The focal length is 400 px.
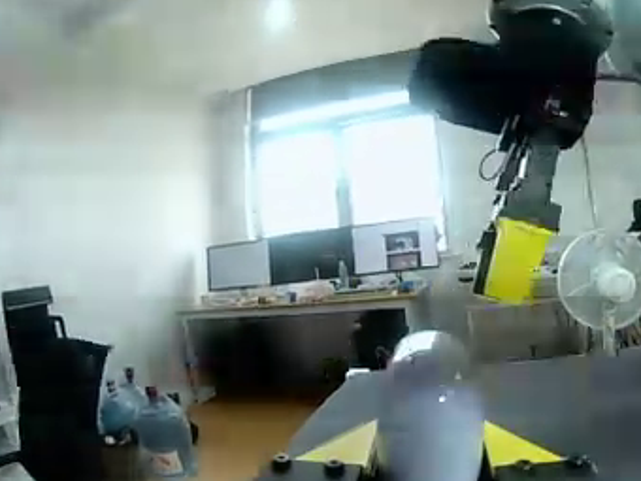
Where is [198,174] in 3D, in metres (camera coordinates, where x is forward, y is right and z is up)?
(3.137, -1.016, 0.540)

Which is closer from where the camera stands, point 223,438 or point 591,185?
point 223,438

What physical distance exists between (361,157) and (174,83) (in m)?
1.652

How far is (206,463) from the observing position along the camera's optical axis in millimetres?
1791

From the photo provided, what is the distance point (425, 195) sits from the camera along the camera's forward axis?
2818mm

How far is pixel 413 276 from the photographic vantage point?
100.85 inches

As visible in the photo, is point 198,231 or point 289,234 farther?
point 198,231

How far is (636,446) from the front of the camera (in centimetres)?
25.1

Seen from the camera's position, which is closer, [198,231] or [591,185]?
[591,185]

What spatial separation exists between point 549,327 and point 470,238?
2.749ft

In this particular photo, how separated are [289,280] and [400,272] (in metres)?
0.762

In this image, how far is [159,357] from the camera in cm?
250.6

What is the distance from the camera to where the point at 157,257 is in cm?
265.4

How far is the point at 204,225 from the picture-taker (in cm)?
314.8

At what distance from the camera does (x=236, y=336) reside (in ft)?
10.038

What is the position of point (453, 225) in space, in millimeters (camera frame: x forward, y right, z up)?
(2698, 933, 114)

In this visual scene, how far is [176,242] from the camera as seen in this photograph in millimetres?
2833

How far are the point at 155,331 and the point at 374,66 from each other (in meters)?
2.496

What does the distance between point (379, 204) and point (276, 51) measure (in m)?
1.426

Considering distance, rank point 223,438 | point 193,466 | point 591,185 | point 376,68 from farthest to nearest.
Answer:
point 376,68 → point 591,185 → point 223,438 → point 193,466

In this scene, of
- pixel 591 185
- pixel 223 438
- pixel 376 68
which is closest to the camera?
pixel 223 438

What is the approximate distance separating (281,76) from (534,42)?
3232mm

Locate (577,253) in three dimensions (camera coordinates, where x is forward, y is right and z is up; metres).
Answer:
(1.023, 0.773, -0.029)
